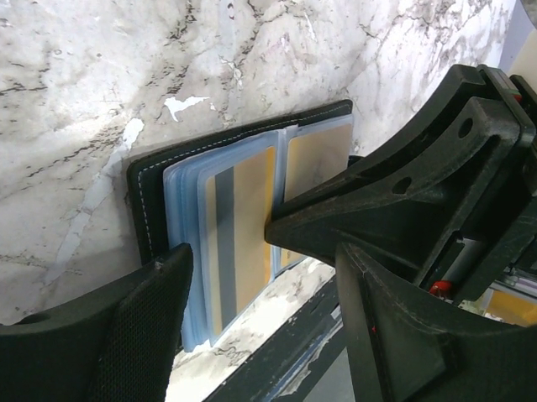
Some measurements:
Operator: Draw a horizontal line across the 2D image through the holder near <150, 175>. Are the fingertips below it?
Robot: yes
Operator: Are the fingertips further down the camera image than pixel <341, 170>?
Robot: yes
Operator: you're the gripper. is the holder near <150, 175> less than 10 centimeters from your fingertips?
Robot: yes
